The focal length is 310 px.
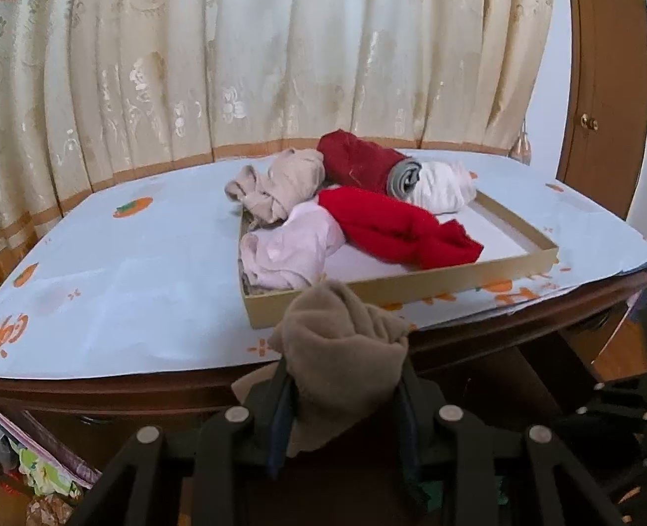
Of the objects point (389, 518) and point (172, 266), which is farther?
point (172, 266)

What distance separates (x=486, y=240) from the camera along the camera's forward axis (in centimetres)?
31.5

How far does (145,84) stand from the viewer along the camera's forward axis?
0.492 m

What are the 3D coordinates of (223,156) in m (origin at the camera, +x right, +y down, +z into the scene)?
(-0.234, -0.247, 0.646)

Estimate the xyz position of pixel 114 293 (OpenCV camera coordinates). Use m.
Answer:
(-0.211, 0.027, 0.251)

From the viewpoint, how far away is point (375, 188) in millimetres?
327

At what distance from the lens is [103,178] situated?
23.12 inches

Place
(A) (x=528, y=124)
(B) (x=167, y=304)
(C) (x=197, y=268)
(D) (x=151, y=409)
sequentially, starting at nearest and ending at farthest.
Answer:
(D) (x=151, y=409), (B) (x=167, y=304), (C) (x=197, y=268), (A) (x=528, y=124)

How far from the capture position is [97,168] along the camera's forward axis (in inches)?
22.30

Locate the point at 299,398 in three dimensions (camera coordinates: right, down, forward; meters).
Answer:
(-0.008, 0.045, 0.093)

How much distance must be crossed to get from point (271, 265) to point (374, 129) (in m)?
0.586

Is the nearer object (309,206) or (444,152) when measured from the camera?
(309,206)

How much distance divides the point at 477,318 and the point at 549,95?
1.002 meters

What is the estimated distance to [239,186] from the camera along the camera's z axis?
0.318m

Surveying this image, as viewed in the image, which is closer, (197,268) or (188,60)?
(197,268)

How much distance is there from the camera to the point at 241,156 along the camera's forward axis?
2.151 ft

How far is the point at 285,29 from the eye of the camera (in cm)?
50.2

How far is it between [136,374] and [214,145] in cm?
58.4

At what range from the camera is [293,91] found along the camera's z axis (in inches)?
23.11

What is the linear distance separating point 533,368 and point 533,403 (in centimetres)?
5.9

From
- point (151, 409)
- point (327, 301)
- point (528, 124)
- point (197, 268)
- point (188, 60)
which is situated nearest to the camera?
point (327, 301)

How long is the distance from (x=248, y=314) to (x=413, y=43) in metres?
0.698

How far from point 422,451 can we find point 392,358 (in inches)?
1.31
